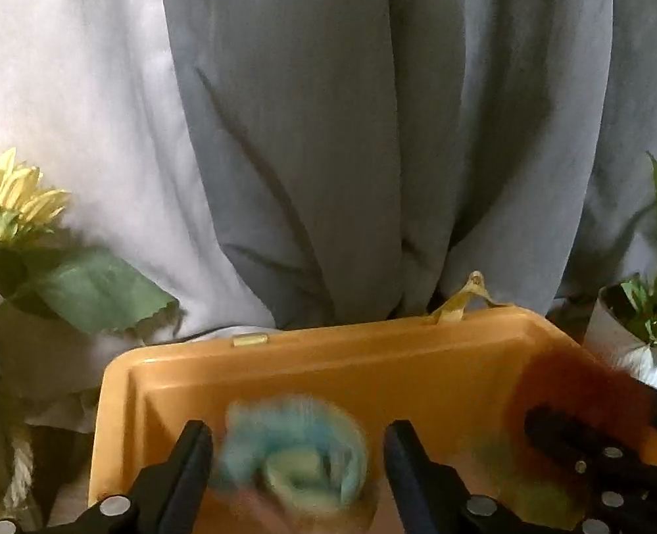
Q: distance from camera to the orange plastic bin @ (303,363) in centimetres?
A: 22.1 centimetres
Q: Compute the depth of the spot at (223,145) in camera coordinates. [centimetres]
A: 30.4 centimetres
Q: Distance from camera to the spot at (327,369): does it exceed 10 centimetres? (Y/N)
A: Y
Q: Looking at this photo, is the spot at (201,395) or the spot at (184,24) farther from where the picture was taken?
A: the spot at (184,24)
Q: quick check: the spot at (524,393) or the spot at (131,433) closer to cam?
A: the spot at (131,433)
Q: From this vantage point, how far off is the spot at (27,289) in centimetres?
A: 18.9 centimetres
